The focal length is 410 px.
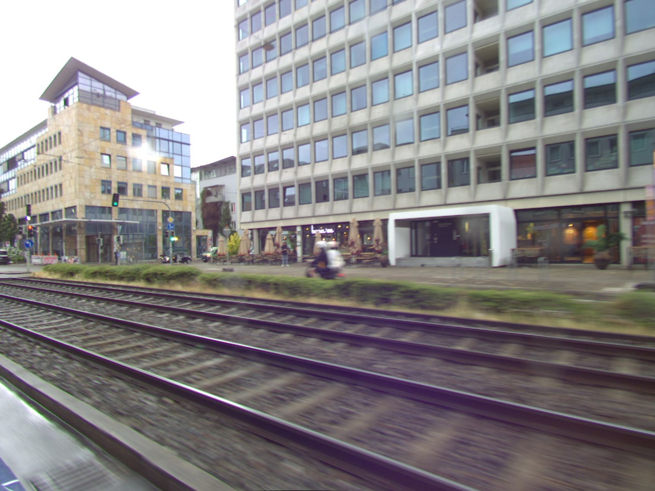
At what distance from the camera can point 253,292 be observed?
11.9m

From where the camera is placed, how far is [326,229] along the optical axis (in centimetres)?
3983

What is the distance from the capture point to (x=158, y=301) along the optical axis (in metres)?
12.5

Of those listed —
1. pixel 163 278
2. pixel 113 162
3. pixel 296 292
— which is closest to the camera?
pixel 296 292

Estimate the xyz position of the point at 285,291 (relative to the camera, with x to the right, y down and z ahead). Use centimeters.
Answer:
(-116, 122, 1108)

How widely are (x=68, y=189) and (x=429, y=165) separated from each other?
44.6m

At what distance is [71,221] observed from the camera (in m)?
44.9

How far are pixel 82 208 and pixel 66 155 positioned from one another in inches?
305

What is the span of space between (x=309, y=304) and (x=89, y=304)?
7.07 meters

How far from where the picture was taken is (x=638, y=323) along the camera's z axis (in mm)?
6773

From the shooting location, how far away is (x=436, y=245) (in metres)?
26.7

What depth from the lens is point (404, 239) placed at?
27.7m

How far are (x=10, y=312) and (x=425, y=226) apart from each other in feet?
80.7

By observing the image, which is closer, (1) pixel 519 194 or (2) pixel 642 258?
(2) pixel 642 258

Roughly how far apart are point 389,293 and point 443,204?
64.3 ft

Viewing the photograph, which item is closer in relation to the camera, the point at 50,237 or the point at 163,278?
the point at 163,278

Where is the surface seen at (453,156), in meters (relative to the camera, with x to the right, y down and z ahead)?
(8.14, -5.61, 27.14)

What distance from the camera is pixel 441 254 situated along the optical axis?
87.1ft

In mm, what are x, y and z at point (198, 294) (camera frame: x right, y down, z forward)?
(-4172, 1541, 12958)

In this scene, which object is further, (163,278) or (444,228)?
(444,228)

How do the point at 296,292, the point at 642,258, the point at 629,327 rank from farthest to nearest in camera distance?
the point at 642,258
the point at 296,292
the point at 629,327

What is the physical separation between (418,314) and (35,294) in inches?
592

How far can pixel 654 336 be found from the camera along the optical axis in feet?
20.0
